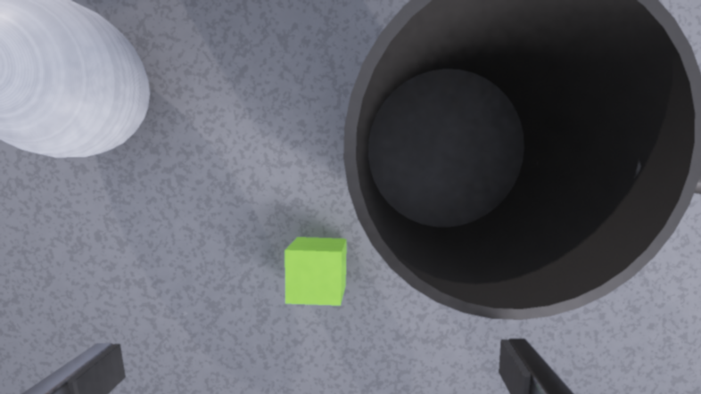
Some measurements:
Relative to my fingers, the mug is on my right.
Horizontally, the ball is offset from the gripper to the left.
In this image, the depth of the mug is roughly 19.1cm.
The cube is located 8.6cm from the end effector's fingertips.
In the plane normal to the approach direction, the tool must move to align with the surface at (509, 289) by 5.7cm to the right and 1.2cm up.
